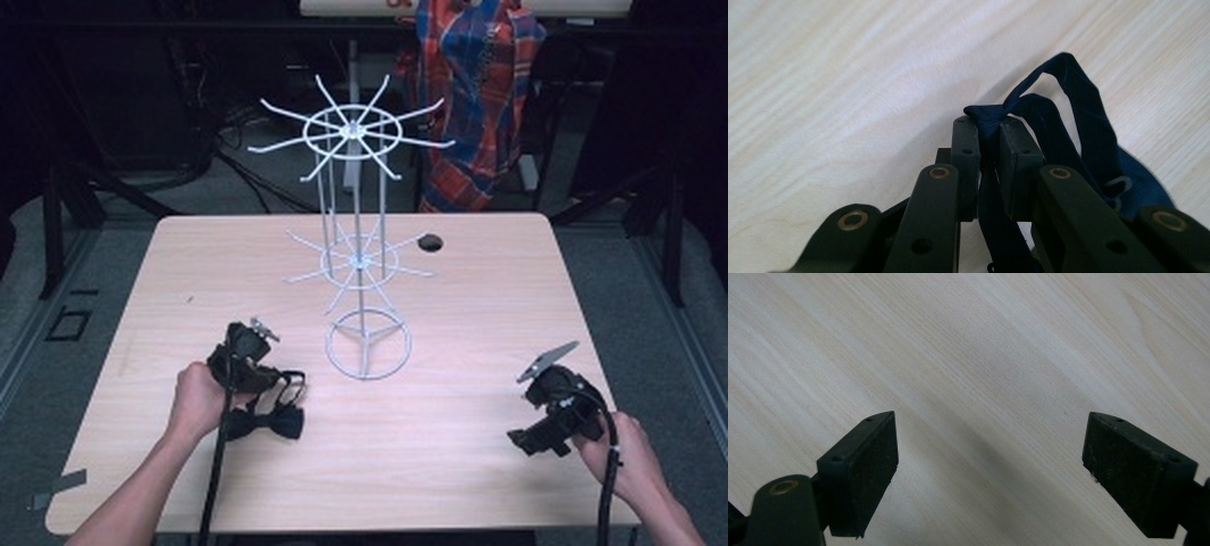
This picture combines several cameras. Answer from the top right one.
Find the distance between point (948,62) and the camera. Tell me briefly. From the viewpoint of this photo, point (948,62) is 13 centimeters away.
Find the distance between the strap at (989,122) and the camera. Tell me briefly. From the viewpoint of this photo, the strap at (989,122) is 10 centimeters away.
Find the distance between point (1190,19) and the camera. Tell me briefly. From the viewpoint of this photo, point (1190,19) is 13 centimeters away.
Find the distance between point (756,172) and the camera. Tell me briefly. From the viewpoint of this photo, point (756,172) is 12 centimeters away.
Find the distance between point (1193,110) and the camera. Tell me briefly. From the viewpoint of this photo, point (1193,110) is 12 centimeters away.
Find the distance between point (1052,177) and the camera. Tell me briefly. From the viewpoint of this photo, point (1052,177) is 7 centimeters away.
